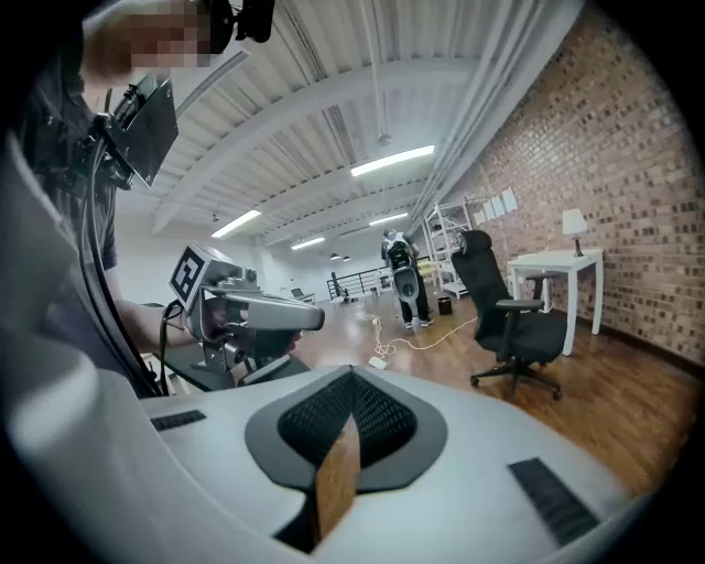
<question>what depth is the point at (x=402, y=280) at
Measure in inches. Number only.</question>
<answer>84.9</answer>
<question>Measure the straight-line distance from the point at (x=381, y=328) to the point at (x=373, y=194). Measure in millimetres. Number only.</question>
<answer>3428</answer>
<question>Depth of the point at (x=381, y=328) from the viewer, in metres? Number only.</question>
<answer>2.636</answer>
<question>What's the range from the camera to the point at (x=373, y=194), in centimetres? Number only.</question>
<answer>411.3</answer>
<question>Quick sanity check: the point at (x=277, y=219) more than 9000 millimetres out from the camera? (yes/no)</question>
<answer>No</answer>
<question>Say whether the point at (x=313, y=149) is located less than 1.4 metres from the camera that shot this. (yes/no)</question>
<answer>No</answer>
